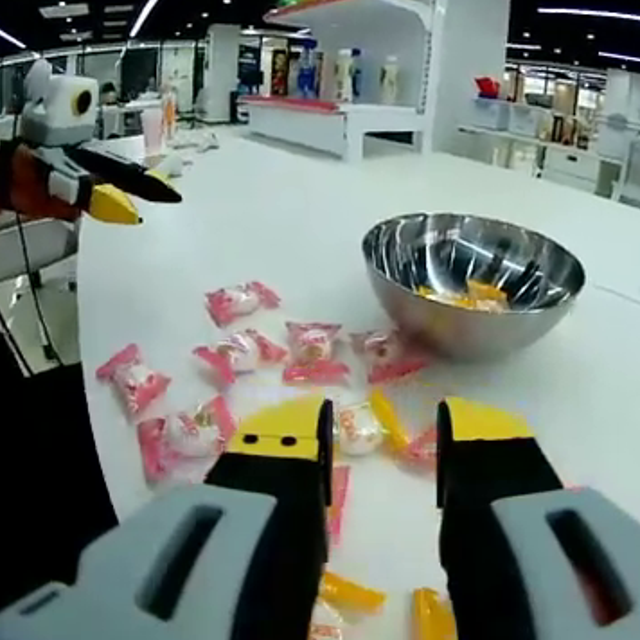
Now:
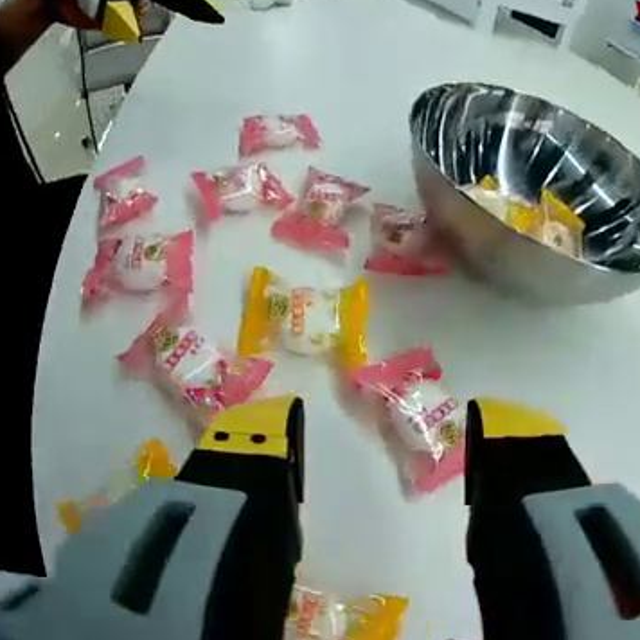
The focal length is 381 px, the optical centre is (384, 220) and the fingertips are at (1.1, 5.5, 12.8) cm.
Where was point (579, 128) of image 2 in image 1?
[481, 226]
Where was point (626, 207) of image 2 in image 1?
[534, 266]
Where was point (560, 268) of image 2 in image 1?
[508, 323]
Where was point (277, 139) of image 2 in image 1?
[244, 306]
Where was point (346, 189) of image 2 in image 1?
[326, 331]
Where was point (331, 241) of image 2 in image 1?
[335, 372]
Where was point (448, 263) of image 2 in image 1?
[426, 356]
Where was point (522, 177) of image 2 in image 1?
[448, 277]
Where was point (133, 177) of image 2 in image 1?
[138, 363]
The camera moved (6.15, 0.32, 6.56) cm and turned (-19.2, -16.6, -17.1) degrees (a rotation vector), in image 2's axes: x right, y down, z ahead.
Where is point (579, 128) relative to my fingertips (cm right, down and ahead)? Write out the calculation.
Match in image 1: (481, 226)
Lens distortion: too large to triangulate
Depth ≈ 28.2 cm
Right of the camera ≈ 16.3 cm
Down from the camera ≈ -7.7 cm
From the fingertips = (right, down, depth) - fingertips = (16.3, -7.7, 28.2) - (1.1, 5.5, 12.8) = (15.2, -13.2, 15.4) cm
If I closed now, would that point be between the fingertips? no
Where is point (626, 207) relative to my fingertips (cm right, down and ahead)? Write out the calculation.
Match in image 1: (534, 266)
Lens distortion: too large to triangulate
Depth ≈ 24.2 cm
Right of the camera ≈ 18.0 cm
Down from the camera ≈ -0.9 cm
From the fingertips = (right, down, depth) - fingertips = (18.0, -0.9, 24.2) - (1.1, 5.5, 12.8) = (16.9, -6.4, 11.4) cm
If I closed now, would that point be between the fingertips? no
